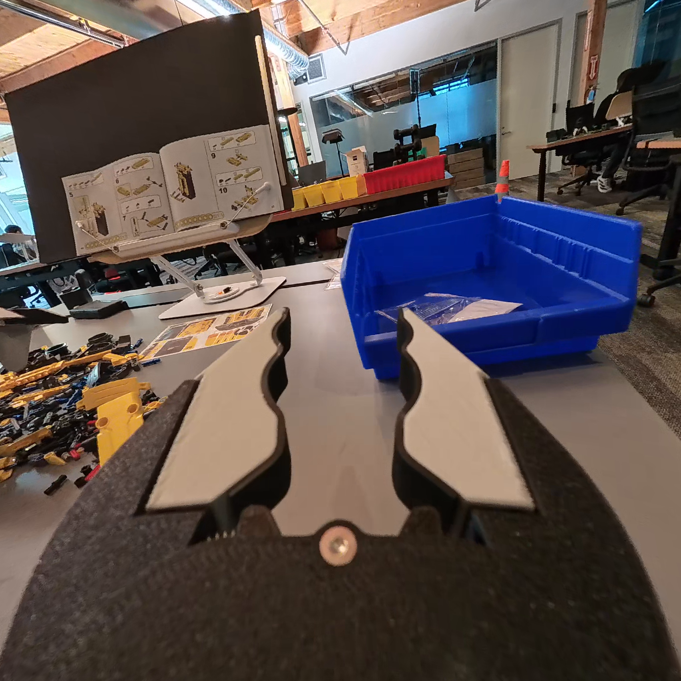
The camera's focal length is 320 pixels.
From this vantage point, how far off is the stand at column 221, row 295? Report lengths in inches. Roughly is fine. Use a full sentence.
From the viewpoint of this photo, the stand at column 221, row 295 is 26in away.
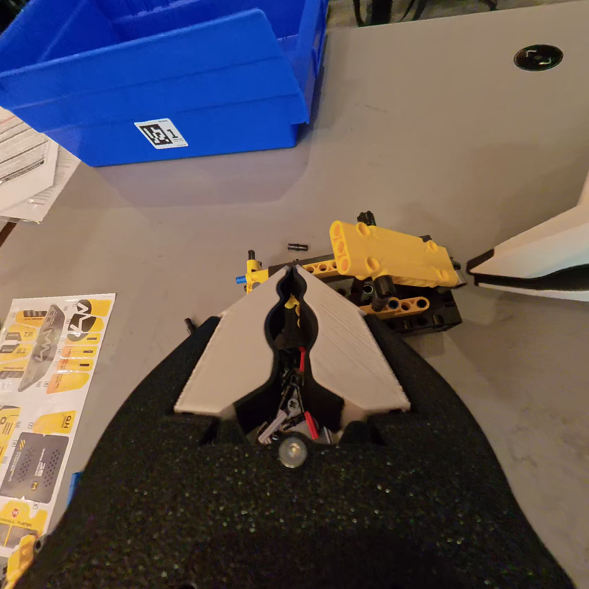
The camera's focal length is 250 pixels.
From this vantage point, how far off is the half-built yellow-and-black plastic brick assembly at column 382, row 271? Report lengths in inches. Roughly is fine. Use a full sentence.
From the viewpoint of this photo, the half-built yellow-and-black plastic brick assembly at column 382, row 271 is 4in away.
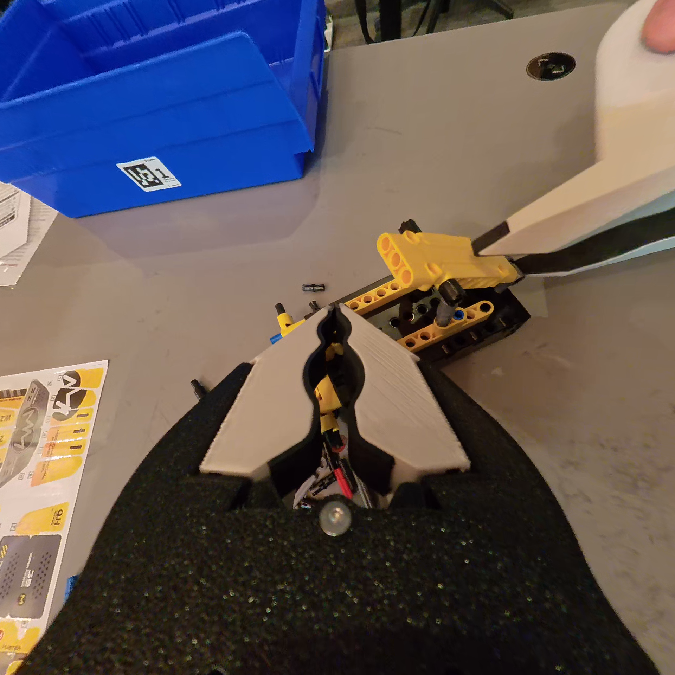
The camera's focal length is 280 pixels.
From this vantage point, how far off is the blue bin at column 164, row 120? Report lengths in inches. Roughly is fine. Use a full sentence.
From the viewpoint of this photo, the blue bin at column 164, row 120 is 8in away.
